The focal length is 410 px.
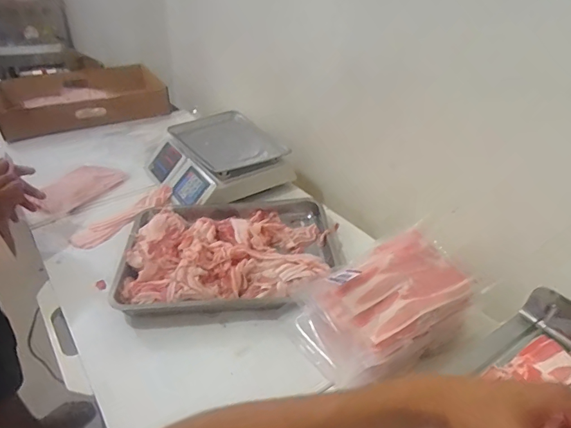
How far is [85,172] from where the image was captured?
1.199 metres

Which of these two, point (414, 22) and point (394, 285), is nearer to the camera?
point (394, 285)

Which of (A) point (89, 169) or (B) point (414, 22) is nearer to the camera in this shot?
(A) point (89, 169)

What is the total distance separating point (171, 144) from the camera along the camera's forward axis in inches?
47.23

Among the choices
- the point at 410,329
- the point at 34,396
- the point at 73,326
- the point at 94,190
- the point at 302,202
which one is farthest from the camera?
the point at 34,396

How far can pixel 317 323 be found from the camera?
27.92 inches

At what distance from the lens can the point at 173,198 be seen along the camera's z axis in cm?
109.3

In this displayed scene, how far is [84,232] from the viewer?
100.5 centimetres

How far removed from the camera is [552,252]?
29.01 inches

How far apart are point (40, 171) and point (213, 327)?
1132 mm

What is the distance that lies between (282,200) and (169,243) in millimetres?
335

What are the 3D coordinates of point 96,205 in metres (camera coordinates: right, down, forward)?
(-0.502, -0.021, 1.100)

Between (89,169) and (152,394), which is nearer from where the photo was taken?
(152,394)

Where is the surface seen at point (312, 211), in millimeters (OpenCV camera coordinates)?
(69, -6, 1041)

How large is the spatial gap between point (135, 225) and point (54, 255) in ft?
0.603

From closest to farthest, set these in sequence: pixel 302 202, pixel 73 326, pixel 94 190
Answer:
1. pixel 73 326
2. pixel 302 202
3. pixel 94 190

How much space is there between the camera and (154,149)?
1241 mm

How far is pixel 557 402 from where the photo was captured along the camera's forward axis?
30.0 cm

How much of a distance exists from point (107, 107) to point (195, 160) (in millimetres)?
632

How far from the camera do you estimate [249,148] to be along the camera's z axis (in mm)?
1268

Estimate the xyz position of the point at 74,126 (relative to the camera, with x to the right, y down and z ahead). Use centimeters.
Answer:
(-76.4, -31.8, 150.2)

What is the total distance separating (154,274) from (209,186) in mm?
314

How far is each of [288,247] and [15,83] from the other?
174.4 cm
